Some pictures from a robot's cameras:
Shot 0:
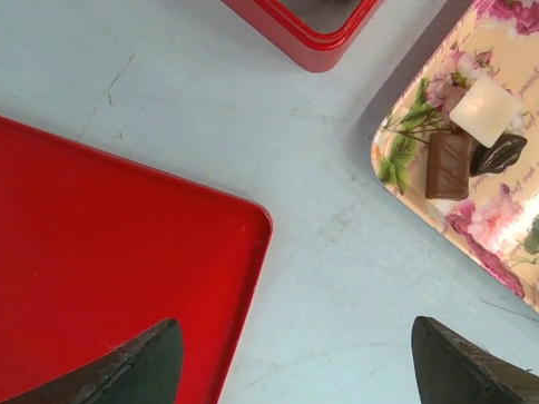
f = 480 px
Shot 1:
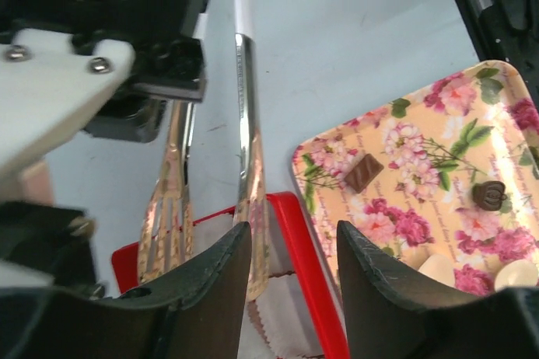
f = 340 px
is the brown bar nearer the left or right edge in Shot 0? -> right
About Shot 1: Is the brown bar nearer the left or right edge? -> right
